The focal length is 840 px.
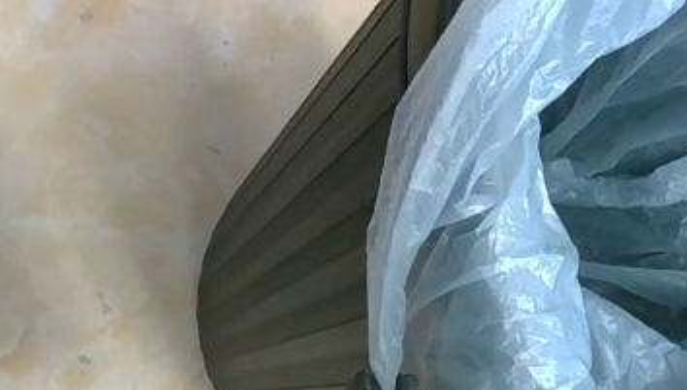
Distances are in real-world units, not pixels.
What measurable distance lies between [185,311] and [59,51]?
0.429 ft

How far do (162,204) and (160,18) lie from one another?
0.092 metres

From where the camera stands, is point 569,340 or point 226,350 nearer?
point 569,340

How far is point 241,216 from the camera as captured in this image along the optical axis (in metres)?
0.337

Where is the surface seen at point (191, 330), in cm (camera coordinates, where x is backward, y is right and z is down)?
(-38.4, -7.0, 6.3)

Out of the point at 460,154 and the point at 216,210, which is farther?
the point at 216,210

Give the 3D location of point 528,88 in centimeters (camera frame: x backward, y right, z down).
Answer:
(-13.6, 3.0, -1.7)

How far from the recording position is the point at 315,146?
25.0cm

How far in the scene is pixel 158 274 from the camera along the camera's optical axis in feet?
1.264

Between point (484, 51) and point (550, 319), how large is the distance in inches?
1.72

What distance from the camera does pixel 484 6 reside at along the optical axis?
0.424 ft

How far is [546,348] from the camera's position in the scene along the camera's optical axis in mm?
132

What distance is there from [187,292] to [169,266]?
14mm

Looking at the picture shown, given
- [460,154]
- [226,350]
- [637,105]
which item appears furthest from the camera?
[226,350]

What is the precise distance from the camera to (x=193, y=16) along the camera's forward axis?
1.398 ft

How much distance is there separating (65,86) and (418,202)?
299mm

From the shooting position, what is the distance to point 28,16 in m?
0.393

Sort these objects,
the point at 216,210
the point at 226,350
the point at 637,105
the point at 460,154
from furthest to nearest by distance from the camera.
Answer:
the point at 216,210 > the point at 226,350 > the point at 637,105 > the point at 460,154

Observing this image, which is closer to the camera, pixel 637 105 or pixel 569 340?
pixel 569 340

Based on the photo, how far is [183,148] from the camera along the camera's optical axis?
406 mm

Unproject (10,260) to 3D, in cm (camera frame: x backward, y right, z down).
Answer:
(-36.2, -14.1, 2.9)

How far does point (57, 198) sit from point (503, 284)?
287 millimetres

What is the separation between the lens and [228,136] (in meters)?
0.417
